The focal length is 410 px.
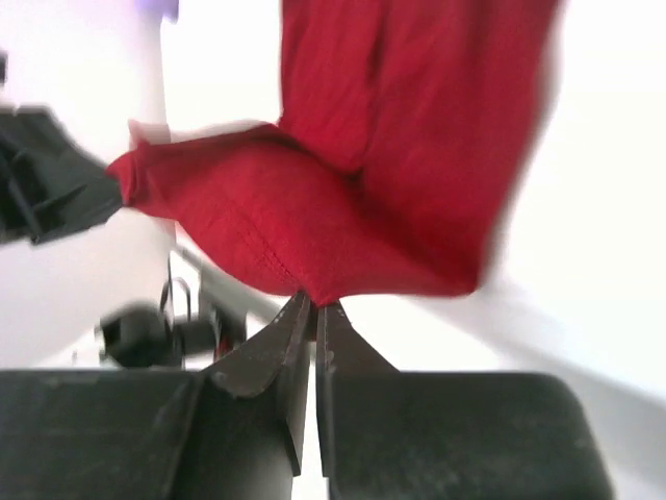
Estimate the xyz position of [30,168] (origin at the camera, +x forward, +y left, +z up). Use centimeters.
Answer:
(31.9, 24.0, 7.0)

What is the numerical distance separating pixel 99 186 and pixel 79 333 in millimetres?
652

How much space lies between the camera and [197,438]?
0.038m

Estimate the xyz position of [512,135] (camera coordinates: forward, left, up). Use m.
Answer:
(0.186, -0.082, 0.055)

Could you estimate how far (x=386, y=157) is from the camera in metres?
0.244

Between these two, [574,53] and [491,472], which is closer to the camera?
[491,472]

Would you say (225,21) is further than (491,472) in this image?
Yes

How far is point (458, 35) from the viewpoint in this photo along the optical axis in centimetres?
19.6

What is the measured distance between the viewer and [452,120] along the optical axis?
20.6cm

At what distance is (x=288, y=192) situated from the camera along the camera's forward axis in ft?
0.740

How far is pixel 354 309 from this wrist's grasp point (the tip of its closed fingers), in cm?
17.4

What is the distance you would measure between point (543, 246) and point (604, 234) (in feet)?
0.085

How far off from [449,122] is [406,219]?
5.6cm

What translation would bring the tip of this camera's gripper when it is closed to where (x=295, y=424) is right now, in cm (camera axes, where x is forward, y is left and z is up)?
(-5.3, 0.3, -2.3)

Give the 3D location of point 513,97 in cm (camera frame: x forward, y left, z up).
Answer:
(18.2, -8.1, 7.1)

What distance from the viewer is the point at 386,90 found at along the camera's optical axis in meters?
0.242

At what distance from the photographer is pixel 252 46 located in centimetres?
39.4

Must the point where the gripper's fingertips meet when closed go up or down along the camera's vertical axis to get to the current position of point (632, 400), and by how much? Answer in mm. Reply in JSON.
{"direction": "down", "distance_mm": 42}

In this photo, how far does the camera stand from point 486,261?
21.2cm

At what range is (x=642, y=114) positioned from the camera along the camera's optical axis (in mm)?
147

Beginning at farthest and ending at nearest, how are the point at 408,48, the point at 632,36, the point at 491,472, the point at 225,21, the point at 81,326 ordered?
the point at 81,326, the point at 225,21, the point at 408,48, the point at 632,36, the point at 491,472

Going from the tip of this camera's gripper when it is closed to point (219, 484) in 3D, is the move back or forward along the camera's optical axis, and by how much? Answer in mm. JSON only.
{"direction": "back", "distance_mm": 104}

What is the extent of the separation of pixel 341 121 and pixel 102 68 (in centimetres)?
62.2

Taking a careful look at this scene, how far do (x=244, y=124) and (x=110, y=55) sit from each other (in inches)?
17.23

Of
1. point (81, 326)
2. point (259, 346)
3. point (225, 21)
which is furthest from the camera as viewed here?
point (81, 326)

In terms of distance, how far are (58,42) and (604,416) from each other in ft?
2.817

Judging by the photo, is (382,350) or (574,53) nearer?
(574,53)
